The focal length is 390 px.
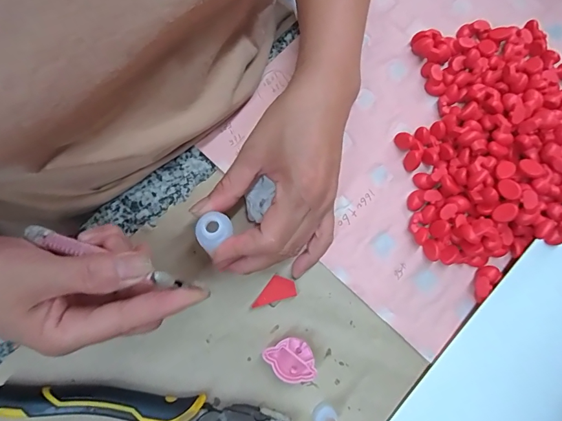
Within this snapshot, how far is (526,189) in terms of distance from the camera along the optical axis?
27.5cm

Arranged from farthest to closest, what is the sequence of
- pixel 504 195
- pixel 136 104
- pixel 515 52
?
pixel 515 52, pixel 504 195, pixel 136 104

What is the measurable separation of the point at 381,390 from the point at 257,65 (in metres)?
0.264

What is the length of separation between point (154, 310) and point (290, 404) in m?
0.131

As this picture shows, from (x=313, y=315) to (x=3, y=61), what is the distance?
0.239 meters

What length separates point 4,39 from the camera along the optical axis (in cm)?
16.4

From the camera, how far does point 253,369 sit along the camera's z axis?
28.9 cm

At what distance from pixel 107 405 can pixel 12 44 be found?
0.222 m

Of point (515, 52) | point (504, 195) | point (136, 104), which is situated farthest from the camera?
point (515, 52)

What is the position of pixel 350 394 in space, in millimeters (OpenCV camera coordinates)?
(51, 132, 289)

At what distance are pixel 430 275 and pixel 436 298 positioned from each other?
0.73 inches

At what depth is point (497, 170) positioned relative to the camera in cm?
29.0

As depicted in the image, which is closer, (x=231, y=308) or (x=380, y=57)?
(x=231, y=308)

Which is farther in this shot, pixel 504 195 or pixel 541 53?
pixel 541 53

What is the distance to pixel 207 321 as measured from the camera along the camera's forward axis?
292 mm

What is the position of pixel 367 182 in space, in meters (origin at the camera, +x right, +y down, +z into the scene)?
(0.071, -0.024, 0.308)

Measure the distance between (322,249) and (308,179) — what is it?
0.076 meters

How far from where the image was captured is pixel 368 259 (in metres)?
0.303

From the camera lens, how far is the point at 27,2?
6.36 inches

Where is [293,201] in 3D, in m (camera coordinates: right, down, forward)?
(0.008, -0.006, 0.229)

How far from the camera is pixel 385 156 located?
0.312 meters

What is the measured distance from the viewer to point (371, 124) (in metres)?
0.316

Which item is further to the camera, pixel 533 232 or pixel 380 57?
pixel 380 57
